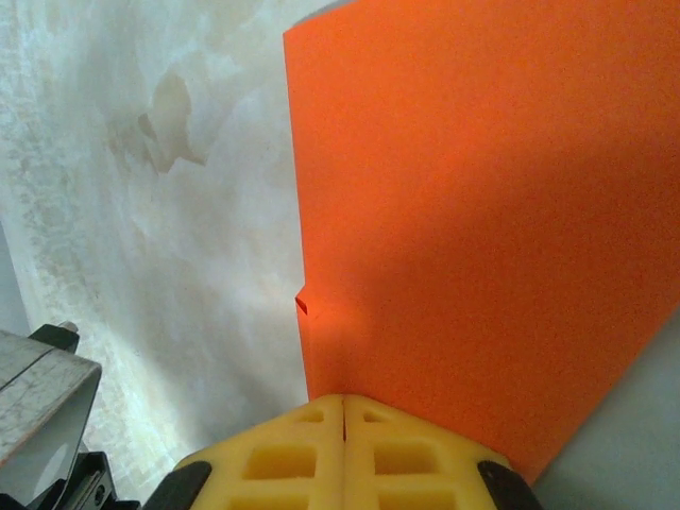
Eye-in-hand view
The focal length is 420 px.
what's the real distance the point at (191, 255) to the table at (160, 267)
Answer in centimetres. 3.0 cm
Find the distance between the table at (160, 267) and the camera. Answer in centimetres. 15.9 cm
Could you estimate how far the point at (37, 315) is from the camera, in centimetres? 45.8 cm
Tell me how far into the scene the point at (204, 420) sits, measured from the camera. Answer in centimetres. 16.3 cm
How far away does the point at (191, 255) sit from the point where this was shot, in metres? 0.137 m
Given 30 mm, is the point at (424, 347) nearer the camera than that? No
